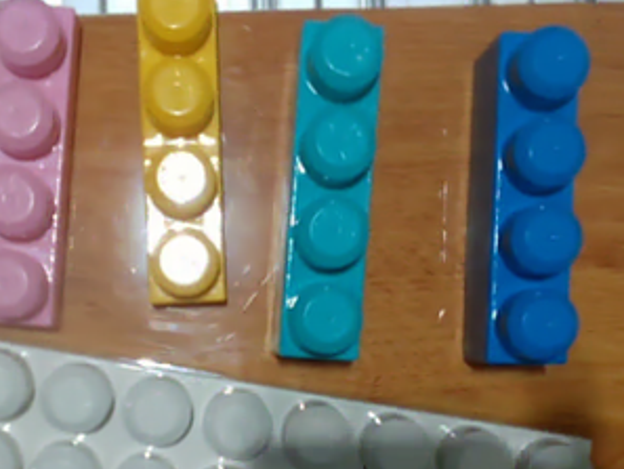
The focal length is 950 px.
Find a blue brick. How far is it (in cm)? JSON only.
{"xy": [526, 234], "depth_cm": 34.8}
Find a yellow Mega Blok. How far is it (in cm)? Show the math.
Pixel: (179, 36)
Edges: (144, 150), (220, 147)
Apparent size = √((220 − 144)² + (150 − 147)²) = 76 px
True size ≈ 3.0 cm
Distance from the camera = focal length × true size / apparent size = 950 × 3.0 / 76 = 37.5 cm
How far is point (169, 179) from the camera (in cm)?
36.1
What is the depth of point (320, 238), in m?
0.343
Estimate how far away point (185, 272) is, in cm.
36.3
